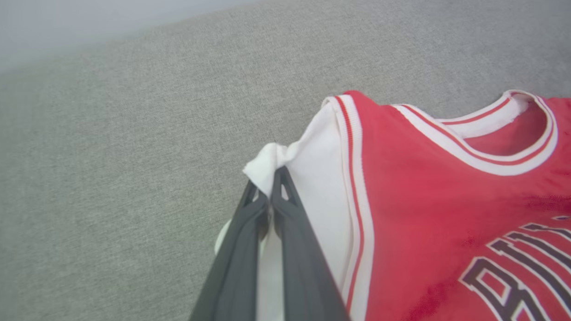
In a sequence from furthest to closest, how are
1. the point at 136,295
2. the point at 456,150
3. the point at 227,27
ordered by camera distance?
1. the point at 227,27
2. the point at 456,150
3. the point at 136,295

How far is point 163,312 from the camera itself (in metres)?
0.146

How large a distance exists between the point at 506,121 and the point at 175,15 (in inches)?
19.59

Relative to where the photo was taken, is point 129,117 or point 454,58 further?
point 454,58

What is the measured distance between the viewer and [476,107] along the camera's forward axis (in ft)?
0.695

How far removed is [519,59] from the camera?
0.241 metres

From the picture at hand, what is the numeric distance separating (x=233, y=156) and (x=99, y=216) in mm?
110

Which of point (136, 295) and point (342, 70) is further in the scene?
point (342, 70)

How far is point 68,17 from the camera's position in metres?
0.329

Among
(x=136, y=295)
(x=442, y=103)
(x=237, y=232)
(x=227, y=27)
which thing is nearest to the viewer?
(x=237, y=232)

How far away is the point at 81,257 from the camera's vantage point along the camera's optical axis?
15.5cm

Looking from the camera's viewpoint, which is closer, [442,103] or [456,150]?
[456,150]

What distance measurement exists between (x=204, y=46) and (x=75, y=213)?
19.2 centimetres

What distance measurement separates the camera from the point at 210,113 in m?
0.199

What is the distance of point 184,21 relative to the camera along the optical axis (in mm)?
256

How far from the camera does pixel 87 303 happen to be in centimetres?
14.6

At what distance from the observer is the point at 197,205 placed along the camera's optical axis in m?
0.170

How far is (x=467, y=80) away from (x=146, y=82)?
12.64 inches

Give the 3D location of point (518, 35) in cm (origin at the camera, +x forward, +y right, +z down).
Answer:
(25.9, 28.4, -15.2)

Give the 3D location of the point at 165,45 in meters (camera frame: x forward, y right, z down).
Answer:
(0.237, -0.130, -0.125)

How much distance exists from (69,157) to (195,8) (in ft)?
1.137

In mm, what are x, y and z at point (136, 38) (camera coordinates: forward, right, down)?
(243, -169, -138)

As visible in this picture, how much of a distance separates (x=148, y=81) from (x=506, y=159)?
0.325m
